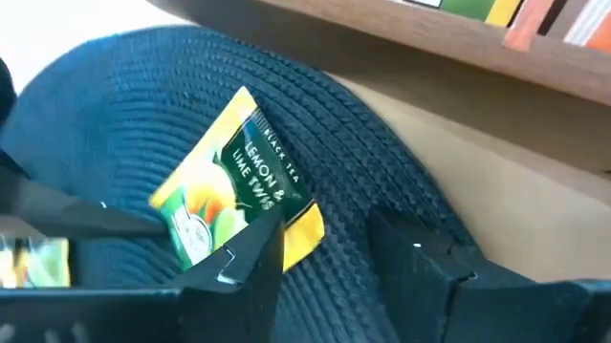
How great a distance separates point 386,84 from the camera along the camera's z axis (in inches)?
4.11

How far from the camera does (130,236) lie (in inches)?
5.34

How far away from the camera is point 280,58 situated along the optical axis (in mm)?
121

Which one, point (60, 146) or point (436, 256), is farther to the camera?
point (60, 146)

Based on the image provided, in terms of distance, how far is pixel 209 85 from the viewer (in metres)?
0.133

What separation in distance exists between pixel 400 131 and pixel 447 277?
54 mm

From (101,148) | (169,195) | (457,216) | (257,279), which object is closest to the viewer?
(257,279)

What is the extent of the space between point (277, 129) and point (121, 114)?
89 mm

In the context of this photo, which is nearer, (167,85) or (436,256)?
(436,256)

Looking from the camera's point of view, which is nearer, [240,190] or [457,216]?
[457,216]

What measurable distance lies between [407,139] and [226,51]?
0.083 metres

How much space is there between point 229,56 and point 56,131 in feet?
0.389

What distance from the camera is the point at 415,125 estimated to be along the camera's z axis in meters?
0.102

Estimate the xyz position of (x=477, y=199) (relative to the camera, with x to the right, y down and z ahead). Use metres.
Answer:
(0.052, 0.008, 0.094)

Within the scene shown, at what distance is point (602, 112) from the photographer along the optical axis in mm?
79

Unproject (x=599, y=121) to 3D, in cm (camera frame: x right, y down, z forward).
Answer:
(7.5, -1.3, 8.0)

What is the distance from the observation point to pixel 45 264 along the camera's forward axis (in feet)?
0.563

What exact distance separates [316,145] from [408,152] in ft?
0.105

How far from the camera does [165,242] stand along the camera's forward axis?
0.139 m

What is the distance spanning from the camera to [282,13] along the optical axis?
4.58 inches

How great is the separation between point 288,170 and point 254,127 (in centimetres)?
2.2

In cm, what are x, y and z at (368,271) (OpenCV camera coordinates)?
(2.1, 3.3, 10.4)

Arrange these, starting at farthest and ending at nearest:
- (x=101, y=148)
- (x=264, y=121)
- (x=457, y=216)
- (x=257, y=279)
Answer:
1. (x=101, y=148)
2. (x=264, y=121)
3. (x=457, y=216)
4. (x=257, y=279)
